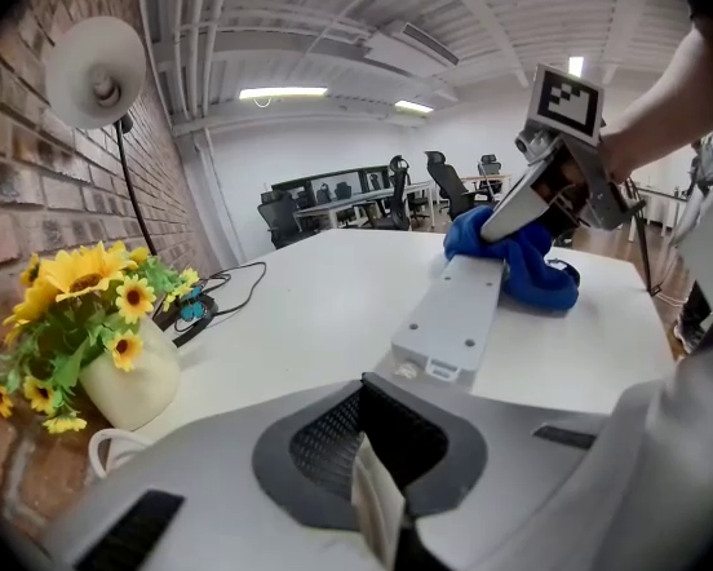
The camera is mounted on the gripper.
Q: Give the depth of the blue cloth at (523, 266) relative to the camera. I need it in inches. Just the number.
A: 6.2
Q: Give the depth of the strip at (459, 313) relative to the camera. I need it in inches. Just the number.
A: 5.0
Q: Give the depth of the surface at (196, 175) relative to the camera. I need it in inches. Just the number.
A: 93.4
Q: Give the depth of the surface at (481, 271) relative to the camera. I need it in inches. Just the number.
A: 6.5
